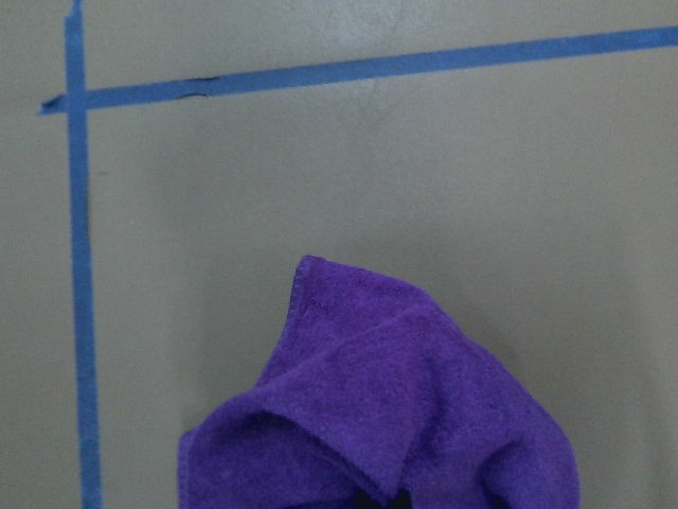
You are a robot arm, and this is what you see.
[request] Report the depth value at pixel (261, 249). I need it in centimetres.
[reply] Depth: 23.5 centimetres.
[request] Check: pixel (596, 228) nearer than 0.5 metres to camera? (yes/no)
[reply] Yes
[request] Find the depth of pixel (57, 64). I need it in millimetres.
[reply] 248 millimetres.
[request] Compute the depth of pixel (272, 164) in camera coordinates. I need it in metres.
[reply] Roughly 0.239 metres.
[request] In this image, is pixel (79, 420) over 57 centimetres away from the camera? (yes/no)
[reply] No
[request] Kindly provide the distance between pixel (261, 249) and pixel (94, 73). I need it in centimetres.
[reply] I get 12.4 centimetres.
